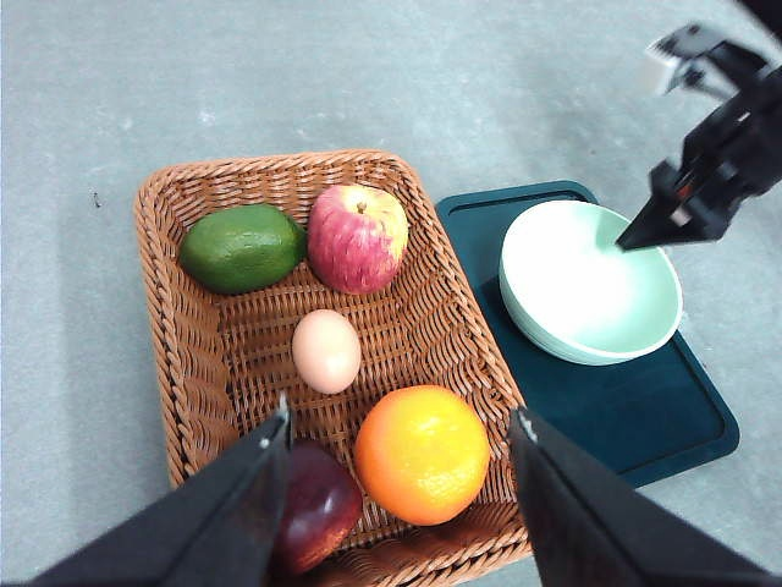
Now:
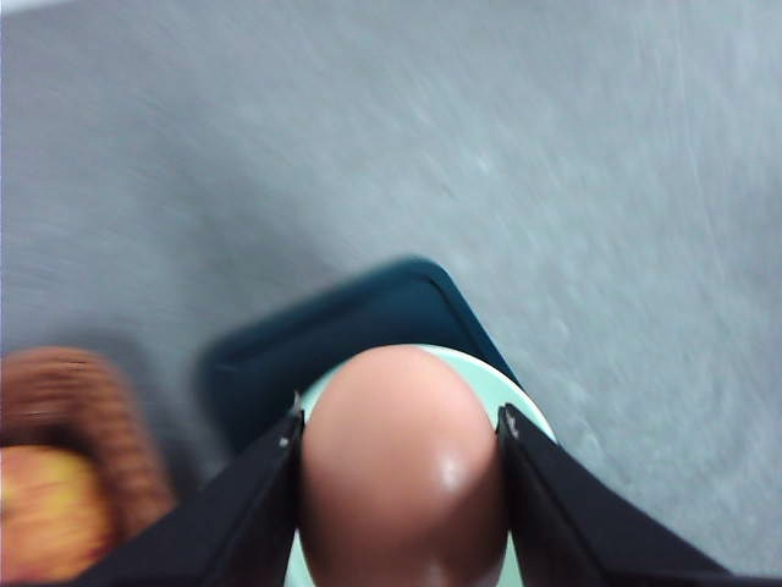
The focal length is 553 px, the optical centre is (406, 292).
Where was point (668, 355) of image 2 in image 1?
[743, 281]
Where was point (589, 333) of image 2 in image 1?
[688, 255]
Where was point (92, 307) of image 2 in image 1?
hidden
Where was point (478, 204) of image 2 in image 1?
[615, 165]
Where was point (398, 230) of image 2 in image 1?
[561, 168]
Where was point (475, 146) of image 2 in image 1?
[615, 132]
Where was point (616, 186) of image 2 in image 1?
hidden
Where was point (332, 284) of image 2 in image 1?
[516, 187]
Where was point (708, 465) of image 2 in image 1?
[766, 350]
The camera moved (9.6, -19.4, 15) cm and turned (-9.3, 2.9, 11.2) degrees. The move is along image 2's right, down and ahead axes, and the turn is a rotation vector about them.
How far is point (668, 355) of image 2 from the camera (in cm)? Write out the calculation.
Match in image 1: (743, 281)
Lens distortion: small
Corrected for the turn = (743, 281) rotated by (9.3, -2.9, -11.2) degrees = (697, 129)
Shift in y = 129 - 355 = -226 px
Pixels from centre = 129 - 292 = -163 px
Depth = (focal length × move down - pixels from centre × move ahead) / shift = (553 × (-19.4) - (-163) × 15) / (-226) = (-10728.2 - (-2445)) / (-226) = -8283.2 / (-226) = 36.7 cm
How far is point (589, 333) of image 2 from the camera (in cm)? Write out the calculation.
Match in image 1: (688, 255)
Lens distortion: small
Corrected for the turn = (688, 255) rotated by (9.3, -2.9, -11.2) degrees = (641, 113)
Shift in y = 113 - 333 = -220 px
Pixels from centre = 113 - 292 = -179 px
Depth = (focal length × move down - pixels from centre × move ahead) / shift = (553 × (-19.4) - (-179) × 15) / (-220) = (-10728.2 - (-2685)) / (-220) = -8043.2 / (-220) = 36.6 cm
